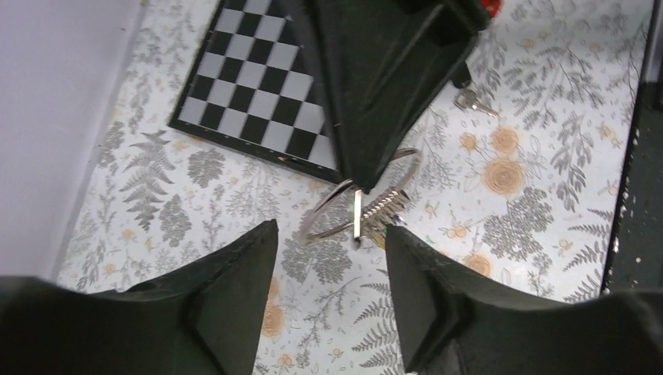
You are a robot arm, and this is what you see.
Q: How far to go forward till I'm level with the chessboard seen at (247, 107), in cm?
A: 29.8 centimetres
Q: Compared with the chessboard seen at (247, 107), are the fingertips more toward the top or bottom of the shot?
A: bottom
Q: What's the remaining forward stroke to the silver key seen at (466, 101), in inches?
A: 10.0 inches
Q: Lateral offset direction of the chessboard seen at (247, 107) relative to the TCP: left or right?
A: left
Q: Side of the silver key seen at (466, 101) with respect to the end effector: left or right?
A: right
